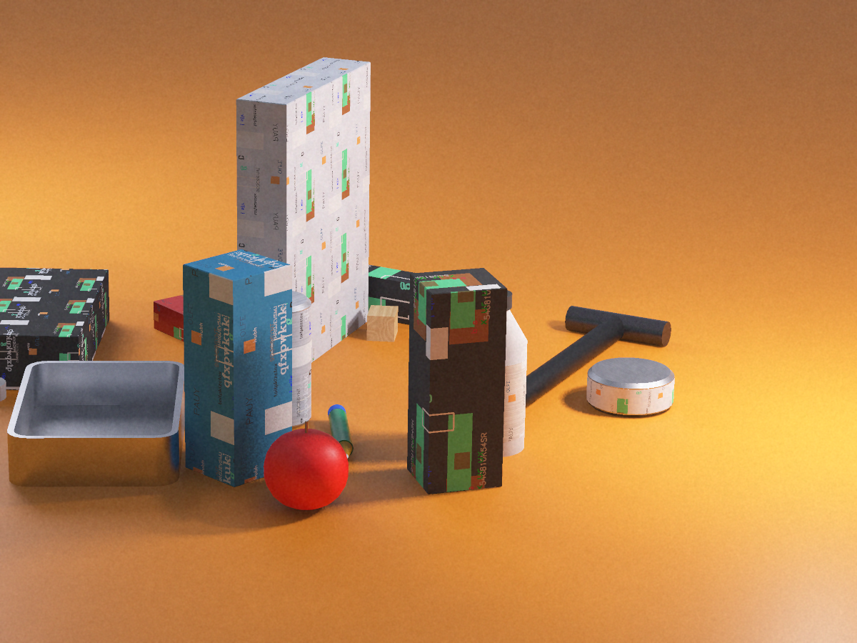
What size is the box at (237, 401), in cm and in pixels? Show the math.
True span ≈ 21.1 cm
Edges: (237, 250), (237, 486)
Span in the image = 486 - 250 = 236 px
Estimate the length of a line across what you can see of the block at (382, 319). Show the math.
True span ≈ 3.8 cm
Edges: (382, 306), (382, 341)
Span in the image = 341 - 306 = 35 px
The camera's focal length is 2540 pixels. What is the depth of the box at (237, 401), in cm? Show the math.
Depth = focal length · true span / span in the image = 2540 · 21.1 / 236 = 227.1 cm
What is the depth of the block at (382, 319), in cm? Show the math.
Depth = focal length · true span / span in the image = 2540 · 3.8 / 35 = 275.8 cm
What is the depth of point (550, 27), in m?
4.227
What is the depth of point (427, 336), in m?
2.227
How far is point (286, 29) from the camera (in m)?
4.175
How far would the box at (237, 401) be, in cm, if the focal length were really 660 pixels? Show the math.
Depth = focal length · true span / span in the image = 660 · 21.1 / 236 = 59.0 cm
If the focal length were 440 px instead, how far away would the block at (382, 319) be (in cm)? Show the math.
Depth = focal length · true span / span in the image = 440 · 3.8 / 35 = 47.8 cm
